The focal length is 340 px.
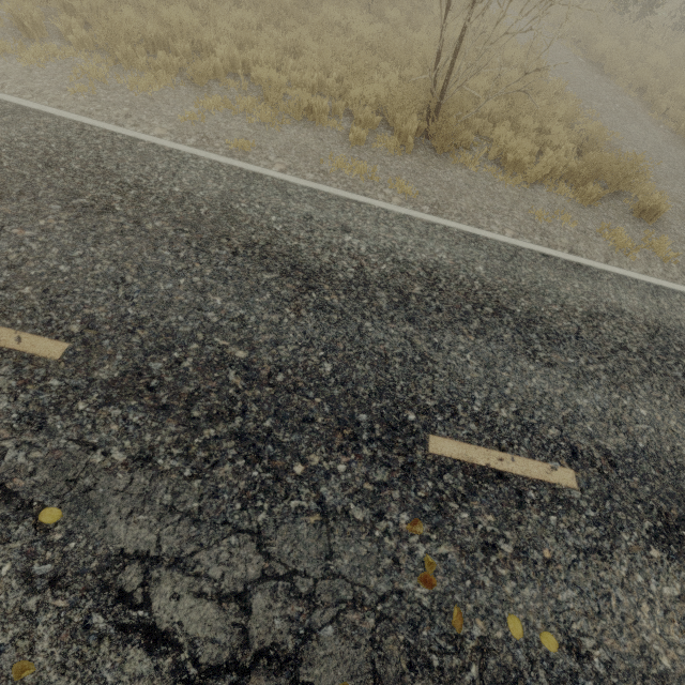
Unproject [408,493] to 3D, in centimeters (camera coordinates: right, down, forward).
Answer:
(58, 133, 302)

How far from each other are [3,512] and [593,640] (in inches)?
179

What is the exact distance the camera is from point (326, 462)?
3029 millimetres

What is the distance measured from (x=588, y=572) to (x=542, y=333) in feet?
8.41

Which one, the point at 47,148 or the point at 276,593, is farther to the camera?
the point at 47,148

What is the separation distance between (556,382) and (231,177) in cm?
510

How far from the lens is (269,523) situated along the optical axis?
107 inches

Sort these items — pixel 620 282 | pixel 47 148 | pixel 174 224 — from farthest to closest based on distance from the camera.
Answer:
pixel 620 282 > pixel 47 148 > pixel 174 224

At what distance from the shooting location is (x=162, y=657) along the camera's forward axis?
2.23 m

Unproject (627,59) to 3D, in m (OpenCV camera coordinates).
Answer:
(10.63, -10.55, 12.77)

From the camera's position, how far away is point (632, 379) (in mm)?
4207

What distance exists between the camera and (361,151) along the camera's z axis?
6.32 m

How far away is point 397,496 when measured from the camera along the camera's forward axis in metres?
2.99

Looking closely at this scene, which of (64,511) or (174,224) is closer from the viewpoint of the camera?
(64,511)

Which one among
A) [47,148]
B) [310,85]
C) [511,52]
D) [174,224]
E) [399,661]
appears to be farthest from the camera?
[511,52]

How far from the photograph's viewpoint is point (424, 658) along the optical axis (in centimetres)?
246

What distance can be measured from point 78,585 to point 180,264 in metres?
2.98

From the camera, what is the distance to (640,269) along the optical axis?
5.88m

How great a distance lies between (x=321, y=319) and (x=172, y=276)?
171 centimetres

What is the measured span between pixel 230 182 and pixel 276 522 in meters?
4.46

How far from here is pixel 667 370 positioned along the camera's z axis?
14.5 feet

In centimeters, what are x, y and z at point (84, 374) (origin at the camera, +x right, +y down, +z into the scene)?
(-230, 28, 305)

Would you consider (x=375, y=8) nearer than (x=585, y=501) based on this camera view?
No
